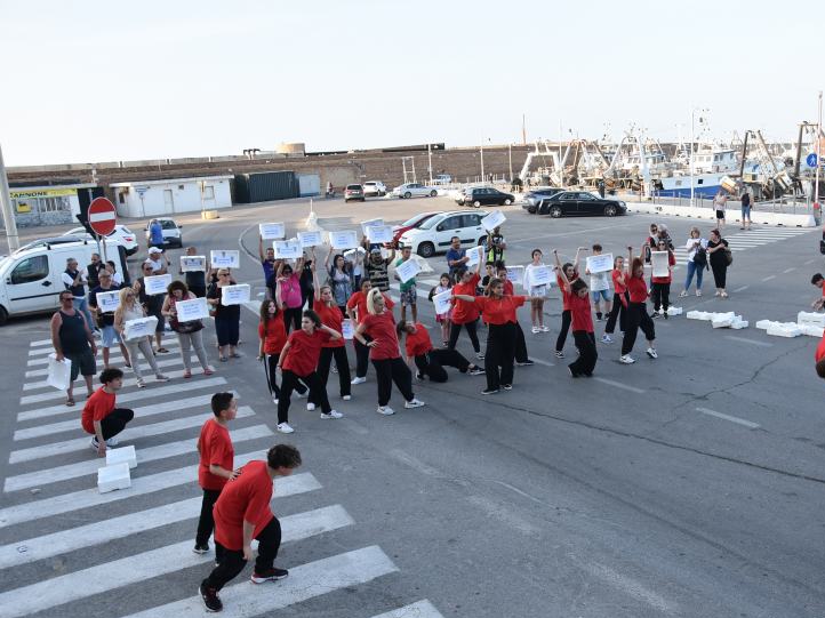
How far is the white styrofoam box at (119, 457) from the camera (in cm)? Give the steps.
Edges: (105, 457), (136, 457)
Physical span: about 36.0 cm
Apparent span = 136 - 105 = 31 px
Focal length: about 780 px
Depth = focal length * physical span / apparent span = 780 * 36.0 / 31 = 905.8 cm
